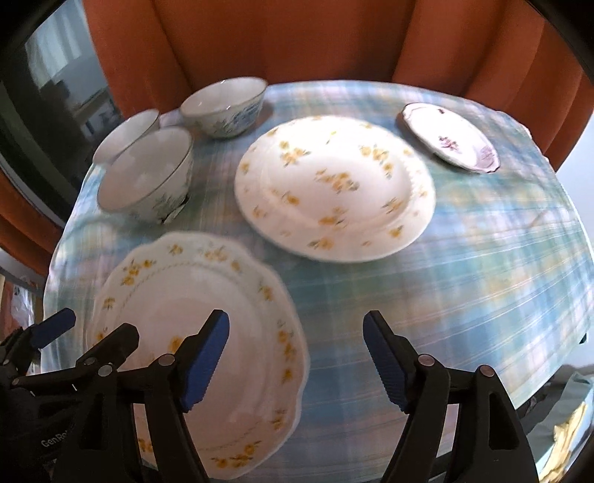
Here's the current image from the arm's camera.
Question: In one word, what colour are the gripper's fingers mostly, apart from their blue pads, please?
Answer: Black

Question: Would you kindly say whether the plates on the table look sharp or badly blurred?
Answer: Fairly sharp

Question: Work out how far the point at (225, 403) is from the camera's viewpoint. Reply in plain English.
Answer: The depth at the point at (225, 403) is 150 millimeters.

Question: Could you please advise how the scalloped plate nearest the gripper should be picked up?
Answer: Gently, by its rim

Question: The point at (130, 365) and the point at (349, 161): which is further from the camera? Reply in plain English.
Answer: Of the point at (130, 365) and the point at (349, 161), the one sitting further away is the point at (349, 161).

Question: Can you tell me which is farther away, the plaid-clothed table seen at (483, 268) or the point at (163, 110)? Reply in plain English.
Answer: For the plaid-clothed table seen at (483, 268) versus the point at (163, 110), the deeper object is the point at (163, 110).

